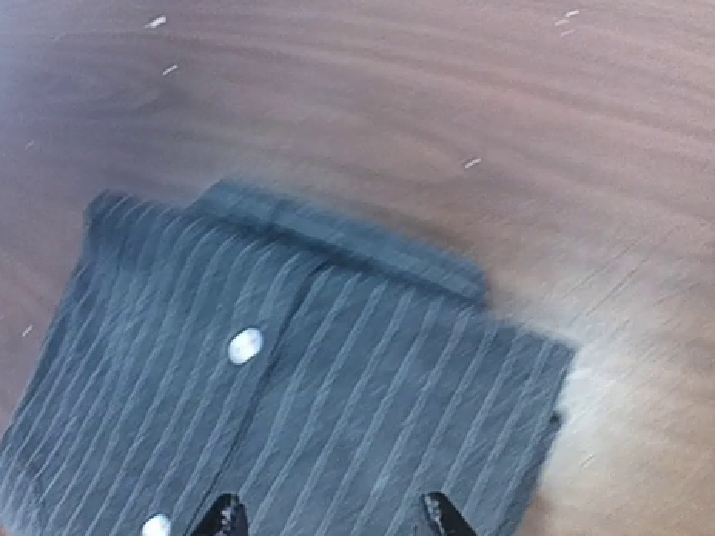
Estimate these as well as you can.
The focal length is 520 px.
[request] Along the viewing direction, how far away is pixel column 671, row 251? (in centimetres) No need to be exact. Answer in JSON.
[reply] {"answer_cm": 19}
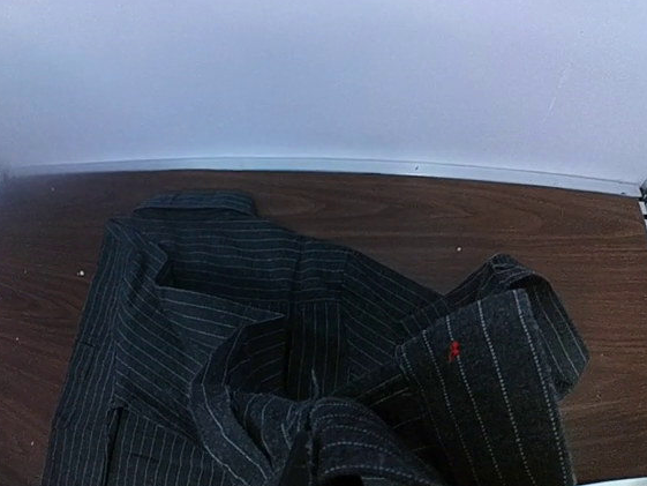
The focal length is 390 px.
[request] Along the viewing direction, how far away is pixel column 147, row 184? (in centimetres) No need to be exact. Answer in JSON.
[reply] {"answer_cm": 52}
